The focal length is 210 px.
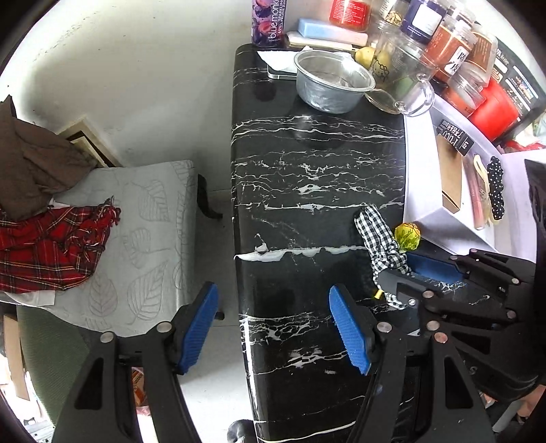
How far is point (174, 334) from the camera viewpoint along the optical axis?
0.232 ft

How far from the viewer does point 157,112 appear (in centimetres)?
41.3

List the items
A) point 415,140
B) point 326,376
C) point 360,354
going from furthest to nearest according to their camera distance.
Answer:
point 415,140 → point 326,376 → point 360,354

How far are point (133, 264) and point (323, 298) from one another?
0.459 metres

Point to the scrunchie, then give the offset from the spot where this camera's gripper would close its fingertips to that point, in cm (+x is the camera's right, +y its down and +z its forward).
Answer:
(379, 242), offset (9.0, -2.5, 2.8)

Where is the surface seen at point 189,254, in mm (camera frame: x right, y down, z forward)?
(-198, 56, 471)

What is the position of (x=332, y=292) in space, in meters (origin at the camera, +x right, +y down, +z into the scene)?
(0.034, 0.035, 0.113)

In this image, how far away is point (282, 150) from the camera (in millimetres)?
201

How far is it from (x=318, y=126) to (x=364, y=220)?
4.76 inches

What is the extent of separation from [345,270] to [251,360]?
0.111 meters

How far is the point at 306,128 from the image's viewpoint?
0.211 meters

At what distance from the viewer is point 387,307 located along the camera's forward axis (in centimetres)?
16.3

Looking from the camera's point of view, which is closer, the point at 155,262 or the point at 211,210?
the point at 155,262

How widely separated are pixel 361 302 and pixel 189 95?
0.518 metres

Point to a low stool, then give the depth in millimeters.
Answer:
(137, 239), 440 millimeters

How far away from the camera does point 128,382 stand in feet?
0.168

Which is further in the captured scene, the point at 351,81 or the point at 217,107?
the point at 217,107

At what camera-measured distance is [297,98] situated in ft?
0.741

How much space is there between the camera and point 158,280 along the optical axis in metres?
0.421
